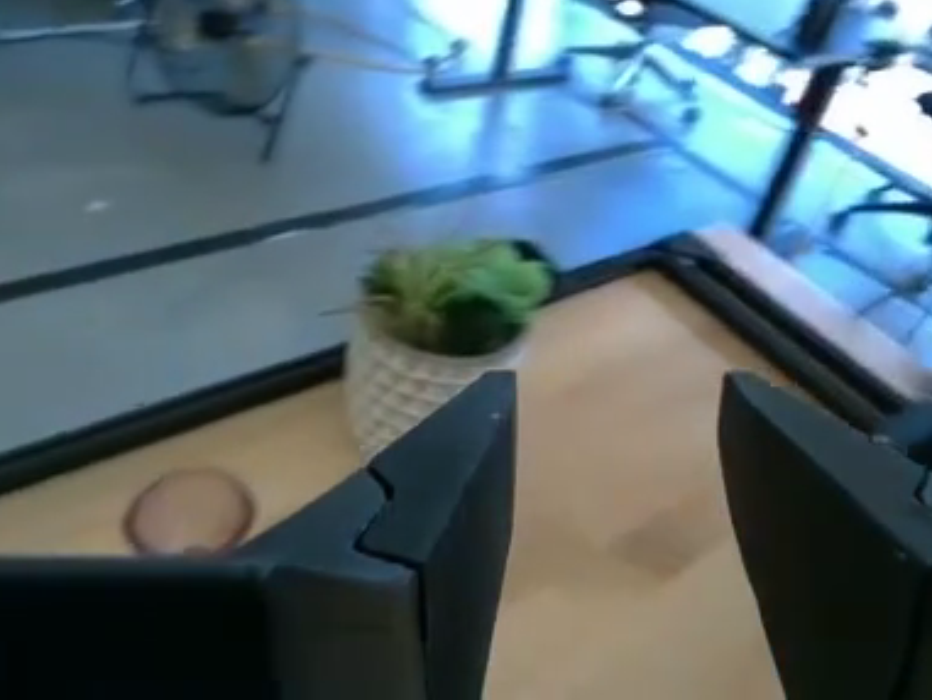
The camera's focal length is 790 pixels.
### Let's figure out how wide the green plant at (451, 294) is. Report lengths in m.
The green plant at (451, 294) is approximately 0.082m in width.

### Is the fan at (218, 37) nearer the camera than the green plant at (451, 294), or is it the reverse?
Between the fan at (218, 37) and the green plant at (451, 294), the lens is nearest to the green plant.

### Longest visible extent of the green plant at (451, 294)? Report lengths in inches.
The longest measurement of the green plant at (451, 294) is around 5.2in.

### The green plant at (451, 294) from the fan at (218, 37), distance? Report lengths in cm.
Straight-line distance, the green plant at (451, 294) to the fan at (218, 37): 229.8cm.

